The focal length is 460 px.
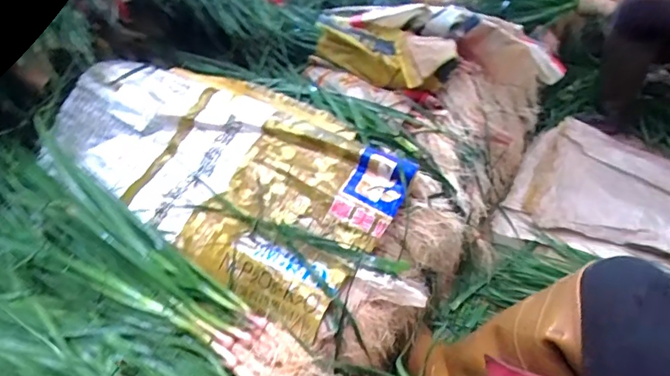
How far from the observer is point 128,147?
32.75 inches

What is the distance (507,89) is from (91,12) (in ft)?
2.950

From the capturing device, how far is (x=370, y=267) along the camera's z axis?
0.719 m

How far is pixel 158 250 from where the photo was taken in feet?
2.206

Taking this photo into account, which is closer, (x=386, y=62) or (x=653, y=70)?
(x=386, y=62)

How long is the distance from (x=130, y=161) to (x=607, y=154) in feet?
4.392

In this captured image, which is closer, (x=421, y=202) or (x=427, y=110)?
(x=421, y=202)

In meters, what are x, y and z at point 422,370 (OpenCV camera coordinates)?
(0.143, 0.299, 0.761)

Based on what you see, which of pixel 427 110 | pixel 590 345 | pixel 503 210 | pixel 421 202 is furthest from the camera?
pixel 503 210

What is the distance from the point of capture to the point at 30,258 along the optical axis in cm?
66.6

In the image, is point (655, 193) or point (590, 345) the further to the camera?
point (655, 193)

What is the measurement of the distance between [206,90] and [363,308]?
0.480 m

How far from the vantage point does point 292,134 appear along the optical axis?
79.7 cm

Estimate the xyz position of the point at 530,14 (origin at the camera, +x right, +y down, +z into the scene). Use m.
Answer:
(0.673, -0.598, 1.595)

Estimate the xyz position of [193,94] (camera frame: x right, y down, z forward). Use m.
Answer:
(-0.258, -0.171, 0.846)

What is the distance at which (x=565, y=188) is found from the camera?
1.225m

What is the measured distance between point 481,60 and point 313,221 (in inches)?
23.44

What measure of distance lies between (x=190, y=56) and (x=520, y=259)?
0.831m

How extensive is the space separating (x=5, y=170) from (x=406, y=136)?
0.712 metres

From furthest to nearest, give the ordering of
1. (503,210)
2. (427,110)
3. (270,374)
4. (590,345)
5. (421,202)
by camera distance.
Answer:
(503,210) > (427,110) > (421,202) > (270,374) > (590,345)

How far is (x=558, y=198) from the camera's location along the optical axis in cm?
118.3

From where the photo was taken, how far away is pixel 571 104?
1610 millimetres

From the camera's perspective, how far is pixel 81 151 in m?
0.816
